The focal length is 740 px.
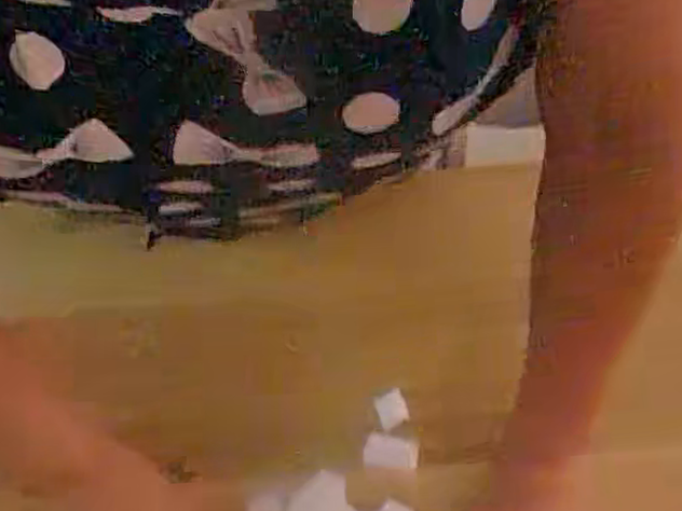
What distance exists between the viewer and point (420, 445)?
1.748 feet

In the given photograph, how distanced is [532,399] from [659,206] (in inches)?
5.58

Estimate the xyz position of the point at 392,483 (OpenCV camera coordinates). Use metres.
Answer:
(0.037, 0.163, 0.530)

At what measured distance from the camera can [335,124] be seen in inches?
12.18

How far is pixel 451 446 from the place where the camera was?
523mm

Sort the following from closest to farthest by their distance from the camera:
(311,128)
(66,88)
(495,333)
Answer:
(66,88) → (311,128) → (495,333)

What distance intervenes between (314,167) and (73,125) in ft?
0.342

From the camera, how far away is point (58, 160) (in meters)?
0.299

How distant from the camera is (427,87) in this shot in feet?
0.986

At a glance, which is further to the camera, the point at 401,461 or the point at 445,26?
the point at 401,461

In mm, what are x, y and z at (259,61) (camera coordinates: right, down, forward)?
(-31, -74, 287)

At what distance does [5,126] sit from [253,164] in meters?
0.098

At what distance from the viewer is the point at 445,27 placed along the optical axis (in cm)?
28.0

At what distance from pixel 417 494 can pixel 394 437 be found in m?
0.043

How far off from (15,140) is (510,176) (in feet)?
1.127

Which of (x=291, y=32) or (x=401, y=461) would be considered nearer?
(x=291, y=32)

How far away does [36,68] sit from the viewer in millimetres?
269

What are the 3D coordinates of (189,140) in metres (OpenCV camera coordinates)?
(-0.062, -0.047, 0.308)

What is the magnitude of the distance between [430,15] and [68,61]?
133mm

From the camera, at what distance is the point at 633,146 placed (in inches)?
13.98

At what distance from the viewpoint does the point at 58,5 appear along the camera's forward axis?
0.258 meters

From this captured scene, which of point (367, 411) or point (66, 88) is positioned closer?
point (66, 88)

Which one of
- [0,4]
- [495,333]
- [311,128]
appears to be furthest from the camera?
[495,333]
